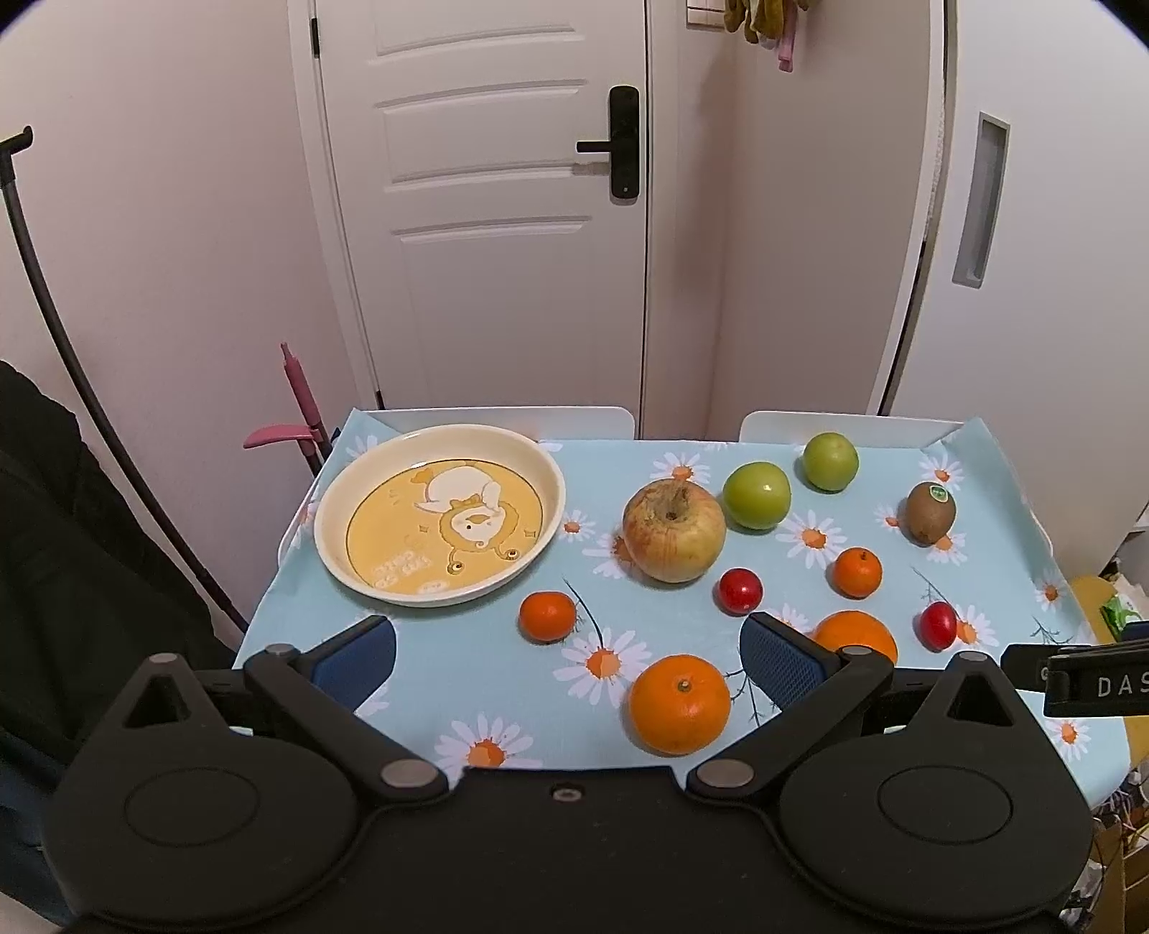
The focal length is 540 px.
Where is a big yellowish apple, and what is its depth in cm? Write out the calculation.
Position in the image: (672, 523)
Endpoints: (636, 492), (710, 566)
Apparent span = sqrt((710 - 636)^2 + (566 - 492)^2) = 105 px
Physical span ≈ 7.2 cm
Depth = focal length * physical span / apparent span = 540 * 7.2 / 105 = 37.0 cm
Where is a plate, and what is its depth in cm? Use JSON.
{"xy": [440, 514], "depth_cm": 43.9}
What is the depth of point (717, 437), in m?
1.406
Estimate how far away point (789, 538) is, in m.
0.415
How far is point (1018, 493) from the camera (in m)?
0.378
